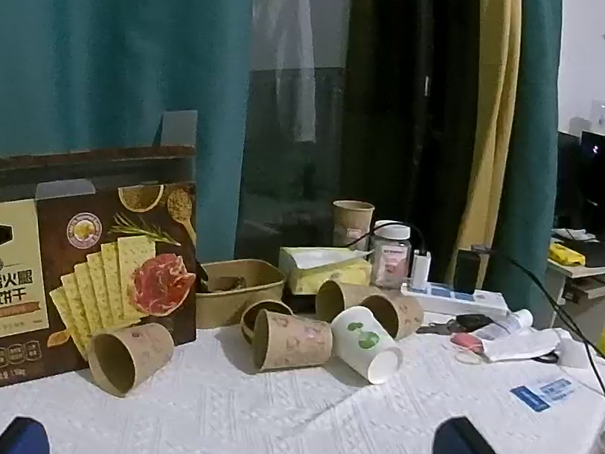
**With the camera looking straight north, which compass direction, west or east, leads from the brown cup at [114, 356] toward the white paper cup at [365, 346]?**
east

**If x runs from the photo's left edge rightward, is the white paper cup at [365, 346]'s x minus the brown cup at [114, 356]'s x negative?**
no

